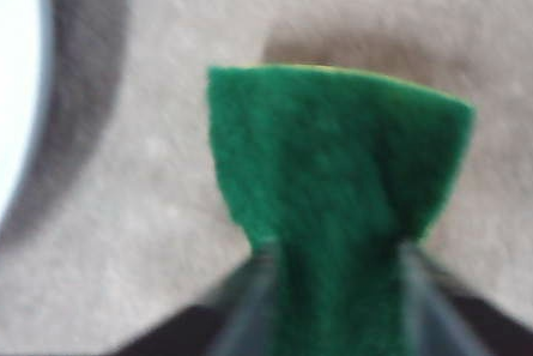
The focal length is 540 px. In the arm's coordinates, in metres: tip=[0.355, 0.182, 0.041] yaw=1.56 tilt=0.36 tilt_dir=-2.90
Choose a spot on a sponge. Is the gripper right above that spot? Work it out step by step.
Sponge: at (337, 158)
Going straight down, the gripper lands at: (339, 255)
Error right in the image ≈ 0.000 m
Error up in the image ≈ 0.025 m
Image right, in the arm's axes = (cos(yaw), sin(yaw)) = (cos(1.56), sin(1.56)) = (0.011, 1.000)
Image up, in the arm's axes = (-sin(yaw), cos(yaw)) = (-1.000, 0.011)
Move = error right × image right + error up × image up = 0.000 × (0.011, 1.000) + 0.025 × (-1.000, 0.011) = (-0.025, 0.000) m
New position = tip + move = (0.355, 0.182) + (-0.025, 0.000) = (0.330, 0.182) m
Length of the move = √((-0.025)² + 0.000²) = 0.025 m
Lined up (within 0.02 m)? 0.025 ≥ 0.02, so no
